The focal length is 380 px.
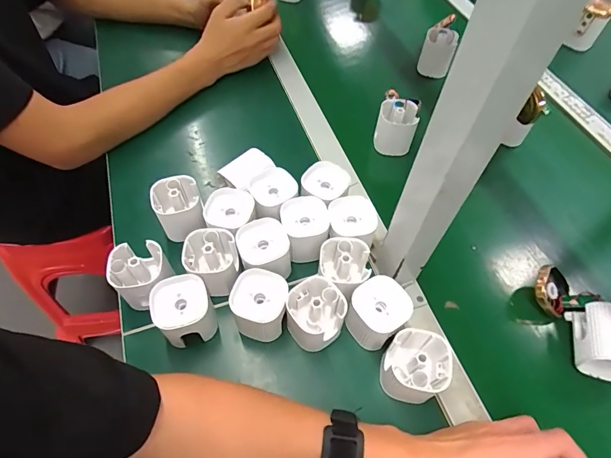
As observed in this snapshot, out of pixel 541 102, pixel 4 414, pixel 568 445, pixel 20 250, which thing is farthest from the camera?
pixel 20 250

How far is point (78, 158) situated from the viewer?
0.553 metres

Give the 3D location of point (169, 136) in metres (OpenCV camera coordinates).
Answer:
(-0.216, -0.147, 0.608)

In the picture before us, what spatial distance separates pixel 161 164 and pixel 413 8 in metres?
0.918

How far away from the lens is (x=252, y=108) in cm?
65.8

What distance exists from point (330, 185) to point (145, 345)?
0.930ft

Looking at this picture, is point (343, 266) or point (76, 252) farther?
point (76, 252)

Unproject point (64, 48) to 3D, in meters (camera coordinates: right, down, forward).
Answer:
(-0.707, -0.532, 1.128)

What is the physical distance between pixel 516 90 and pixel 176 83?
55.1cm

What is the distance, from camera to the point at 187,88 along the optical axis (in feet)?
2.160

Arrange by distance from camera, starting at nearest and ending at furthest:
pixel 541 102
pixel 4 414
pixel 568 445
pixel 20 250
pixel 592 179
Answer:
pixel 4 414
pixel 568 445
pixel 541 102
pixel 592 179
pixel 20 250

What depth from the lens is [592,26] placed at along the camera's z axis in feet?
2.352

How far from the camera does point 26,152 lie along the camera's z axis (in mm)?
517

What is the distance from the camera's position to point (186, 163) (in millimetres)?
570

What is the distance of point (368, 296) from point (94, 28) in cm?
98.0

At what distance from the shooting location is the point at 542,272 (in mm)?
449

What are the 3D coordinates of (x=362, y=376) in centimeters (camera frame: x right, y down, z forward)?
(6.2, 16.1, 41.7)

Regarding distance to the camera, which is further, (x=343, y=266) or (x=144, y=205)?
(x=144, y=205)

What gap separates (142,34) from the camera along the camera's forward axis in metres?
0.861

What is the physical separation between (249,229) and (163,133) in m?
0.285

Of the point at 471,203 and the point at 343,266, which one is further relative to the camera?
the point at 471,203

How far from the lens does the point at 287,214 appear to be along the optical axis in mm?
448

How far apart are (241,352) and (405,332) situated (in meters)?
0.177
